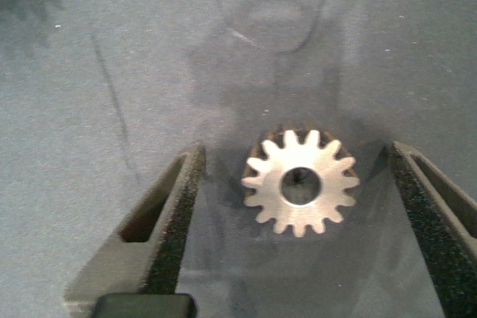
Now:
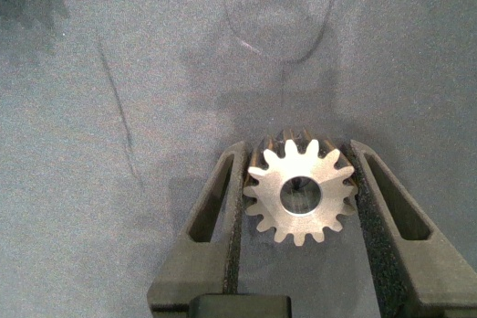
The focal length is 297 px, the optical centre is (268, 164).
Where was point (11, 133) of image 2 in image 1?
[7, 126]
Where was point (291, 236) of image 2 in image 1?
[291, 227]
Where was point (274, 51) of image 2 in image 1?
[268, 42]
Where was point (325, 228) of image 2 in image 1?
[324, 219]
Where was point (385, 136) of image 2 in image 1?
[380, 128]
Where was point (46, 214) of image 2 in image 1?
[44, 206]
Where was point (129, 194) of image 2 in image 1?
[126, 186]
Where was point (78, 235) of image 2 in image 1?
[76, 227]
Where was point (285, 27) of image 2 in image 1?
[278, 18]
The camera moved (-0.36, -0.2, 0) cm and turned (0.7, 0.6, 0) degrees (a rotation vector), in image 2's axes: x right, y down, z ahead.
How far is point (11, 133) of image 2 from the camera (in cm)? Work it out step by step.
Same point in image 1: (7, 126)
Lens distortion: small
Corrected for the turn = (7, 126) rotated by (-0.7, -0.6, 0) degrees = (2, 129)
Shift in x = 2 - 11 = -9 px, too small to triangulate
Depth by eye: about 12.9 cm
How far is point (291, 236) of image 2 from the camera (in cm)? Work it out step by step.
Same point in image 1: (291, 227)
Lens distortion: small
Corrected for the turn = (291, 227) rotated by (-0.7, -0.6, 0) degrees = (288, 231)
Shift in y = 231 - 236 = -5 px, too small to triangulate
Depth by eye: about 14.2 cm
